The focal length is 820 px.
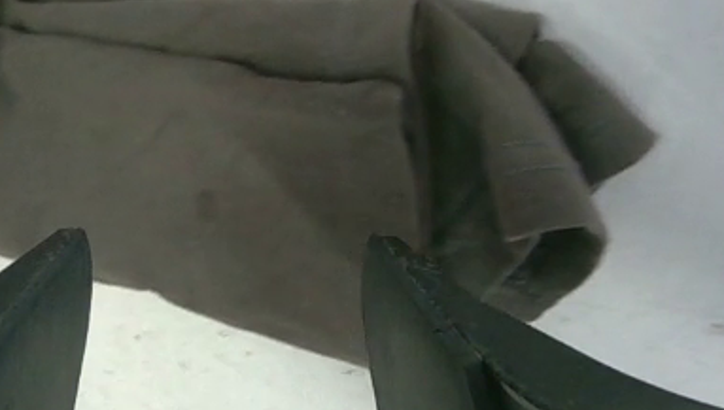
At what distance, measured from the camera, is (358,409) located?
0.237 metres

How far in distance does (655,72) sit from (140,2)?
11.3cm

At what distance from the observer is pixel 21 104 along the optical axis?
190 millimetres

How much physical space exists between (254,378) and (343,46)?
109 millimetres

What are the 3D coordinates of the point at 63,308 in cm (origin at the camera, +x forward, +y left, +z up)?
(11.9, 4.5, -1.6)

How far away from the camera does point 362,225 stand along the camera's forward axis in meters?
0.187

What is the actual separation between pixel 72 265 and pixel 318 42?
3.04 inches

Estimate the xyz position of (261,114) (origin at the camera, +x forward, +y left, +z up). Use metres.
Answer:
(0.184, 0.023, 0.021)

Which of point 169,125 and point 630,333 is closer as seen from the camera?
point 169,125

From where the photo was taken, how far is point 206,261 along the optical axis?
206 mm

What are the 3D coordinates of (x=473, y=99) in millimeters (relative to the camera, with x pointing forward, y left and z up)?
(172, -22, 22)

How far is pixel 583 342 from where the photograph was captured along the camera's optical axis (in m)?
0.214

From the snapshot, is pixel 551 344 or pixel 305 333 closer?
pixel 551 344

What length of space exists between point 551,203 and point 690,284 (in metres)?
0.054

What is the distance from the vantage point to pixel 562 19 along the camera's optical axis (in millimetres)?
177

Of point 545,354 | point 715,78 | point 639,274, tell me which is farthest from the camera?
point 639,274

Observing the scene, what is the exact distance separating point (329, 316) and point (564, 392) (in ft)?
0.424

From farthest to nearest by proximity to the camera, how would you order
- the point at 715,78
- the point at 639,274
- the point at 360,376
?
the point at 360,376
the point at 639,274
the point at 715,78

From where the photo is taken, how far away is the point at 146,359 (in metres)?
0.244

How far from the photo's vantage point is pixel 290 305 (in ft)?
0.680

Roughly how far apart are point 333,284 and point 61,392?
89 mm

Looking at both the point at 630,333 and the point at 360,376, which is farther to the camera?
the point at 360,376

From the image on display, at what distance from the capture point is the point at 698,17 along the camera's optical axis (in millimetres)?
173
